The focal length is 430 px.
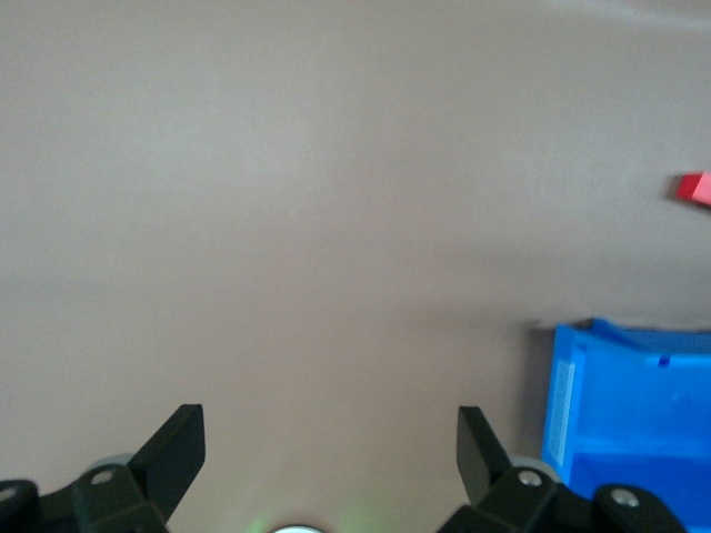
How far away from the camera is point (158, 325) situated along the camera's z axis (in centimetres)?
64.4

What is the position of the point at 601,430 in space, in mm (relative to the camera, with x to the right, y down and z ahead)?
(373, 244, 655)

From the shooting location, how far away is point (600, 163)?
22.97 inches

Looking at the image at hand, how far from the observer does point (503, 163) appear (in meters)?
0.59

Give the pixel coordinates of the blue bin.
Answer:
(579, 412)

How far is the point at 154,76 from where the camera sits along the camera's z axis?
58.1 cm

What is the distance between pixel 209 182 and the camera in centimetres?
60.5

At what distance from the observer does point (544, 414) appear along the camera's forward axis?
0.65 metres

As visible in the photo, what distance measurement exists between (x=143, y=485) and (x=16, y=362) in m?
0.73

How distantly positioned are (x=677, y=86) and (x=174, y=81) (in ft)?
2.20

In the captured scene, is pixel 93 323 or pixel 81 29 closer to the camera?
pixel 81 29

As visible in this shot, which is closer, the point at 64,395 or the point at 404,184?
the point at 404,184

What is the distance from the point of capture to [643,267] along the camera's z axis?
604mm

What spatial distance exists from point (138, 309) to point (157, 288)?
0.149 ft

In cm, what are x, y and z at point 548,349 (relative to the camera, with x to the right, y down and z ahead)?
(27.8, 11.5, 63.0)

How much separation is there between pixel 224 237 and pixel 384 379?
1.031ft

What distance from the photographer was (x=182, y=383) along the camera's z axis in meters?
0.66

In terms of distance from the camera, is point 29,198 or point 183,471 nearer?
point 183,471

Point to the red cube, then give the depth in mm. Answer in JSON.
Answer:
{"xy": [693, 188], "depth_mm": 561}
